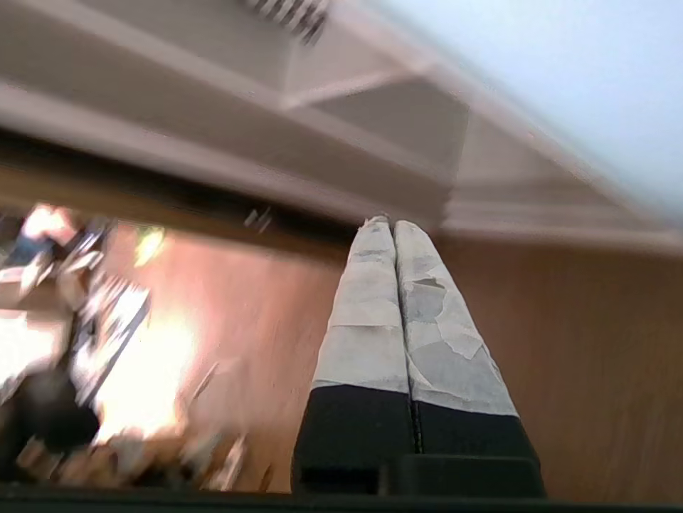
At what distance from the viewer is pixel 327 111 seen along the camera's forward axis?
31.25 inches

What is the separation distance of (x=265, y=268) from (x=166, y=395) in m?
0.977

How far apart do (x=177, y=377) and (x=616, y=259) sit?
1989 mm

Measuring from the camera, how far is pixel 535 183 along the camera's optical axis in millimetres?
904

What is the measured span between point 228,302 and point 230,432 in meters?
0.530

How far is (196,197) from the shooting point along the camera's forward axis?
846mm

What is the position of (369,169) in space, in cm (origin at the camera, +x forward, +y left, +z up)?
(88.7, -5.5, 16.7)

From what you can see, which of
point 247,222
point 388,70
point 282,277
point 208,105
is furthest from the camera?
point 282,277

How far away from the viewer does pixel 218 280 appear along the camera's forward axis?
2097 millimetres

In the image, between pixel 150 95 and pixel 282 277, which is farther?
pixel 282 277

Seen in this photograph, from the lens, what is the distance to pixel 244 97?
2.391 ft

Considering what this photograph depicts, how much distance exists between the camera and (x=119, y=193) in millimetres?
754

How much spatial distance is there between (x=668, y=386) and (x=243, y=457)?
136.4cm

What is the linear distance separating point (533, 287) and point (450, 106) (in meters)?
0.416

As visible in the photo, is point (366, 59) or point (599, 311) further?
point (599, 311)

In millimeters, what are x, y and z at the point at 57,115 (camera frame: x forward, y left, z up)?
(614, 379, 188)

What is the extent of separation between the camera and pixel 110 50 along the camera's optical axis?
0.610 meters

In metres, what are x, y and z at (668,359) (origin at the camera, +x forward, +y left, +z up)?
(0.734, -0.535, -0.168)

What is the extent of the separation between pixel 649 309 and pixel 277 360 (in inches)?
45.59

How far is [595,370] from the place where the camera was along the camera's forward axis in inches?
32.09

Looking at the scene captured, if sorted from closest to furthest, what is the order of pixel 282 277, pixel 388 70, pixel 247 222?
pixel 388 70, pixel 247 222, pixel 282 277

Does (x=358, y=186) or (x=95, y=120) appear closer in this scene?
(x=95, y=120)

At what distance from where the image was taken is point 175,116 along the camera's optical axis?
0.668 metres
